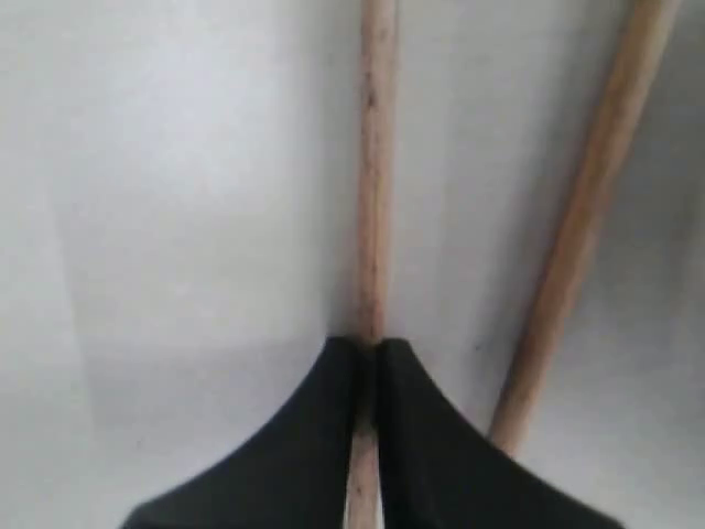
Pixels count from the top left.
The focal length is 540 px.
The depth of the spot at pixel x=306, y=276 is 0.115 metres.
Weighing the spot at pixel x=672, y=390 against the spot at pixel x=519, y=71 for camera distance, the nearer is the spot at pixel x=519, y=71.
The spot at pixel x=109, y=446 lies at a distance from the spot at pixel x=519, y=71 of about 0.124 metres.
